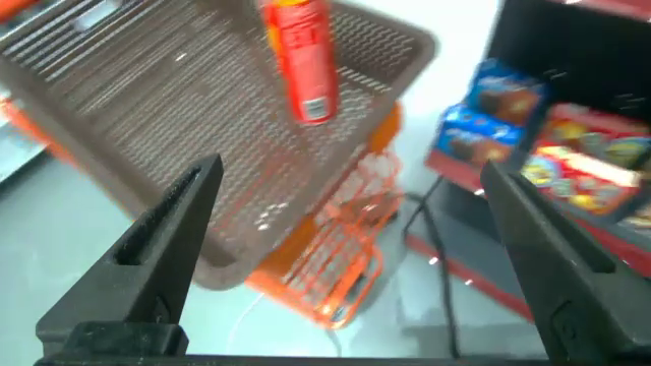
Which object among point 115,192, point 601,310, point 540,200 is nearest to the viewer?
point 601,310

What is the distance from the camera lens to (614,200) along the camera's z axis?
1.859ft

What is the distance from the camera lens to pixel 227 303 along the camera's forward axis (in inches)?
42.77

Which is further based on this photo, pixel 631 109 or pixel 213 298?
pixel 213 298

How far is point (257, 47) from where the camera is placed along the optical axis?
0.52 m

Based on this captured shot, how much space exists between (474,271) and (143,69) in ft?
2.95

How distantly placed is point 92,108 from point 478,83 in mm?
681

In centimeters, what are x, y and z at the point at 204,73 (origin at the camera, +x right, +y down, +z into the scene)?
(-17.6, -16.7, 49.7)

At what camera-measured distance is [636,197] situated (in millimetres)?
555

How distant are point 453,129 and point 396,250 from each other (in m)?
0.55

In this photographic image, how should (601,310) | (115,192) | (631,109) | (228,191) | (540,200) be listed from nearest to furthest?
(601,310)
(540,200)
(115,192)
(228,191)
(631,109)

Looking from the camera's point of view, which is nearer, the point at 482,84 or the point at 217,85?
the point at 217,85

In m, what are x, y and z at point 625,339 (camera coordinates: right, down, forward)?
(0.059, 0.030, 0.065)

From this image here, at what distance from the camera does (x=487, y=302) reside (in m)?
0.98

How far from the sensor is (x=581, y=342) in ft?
0.25

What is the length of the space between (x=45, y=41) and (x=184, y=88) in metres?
0.21

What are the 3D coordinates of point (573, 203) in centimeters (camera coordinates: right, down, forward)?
(46.1, 3.3, 61.5)

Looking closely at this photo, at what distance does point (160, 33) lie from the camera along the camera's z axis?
1.774 ft

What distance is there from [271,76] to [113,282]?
448 millimetres

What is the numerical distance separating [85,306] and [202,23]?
0.58 meters

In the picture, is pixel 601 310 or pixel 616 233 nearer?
pixel 601 310

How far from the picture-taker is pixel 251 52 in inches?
20.07

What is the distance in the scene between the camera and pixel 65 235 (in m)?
1.28
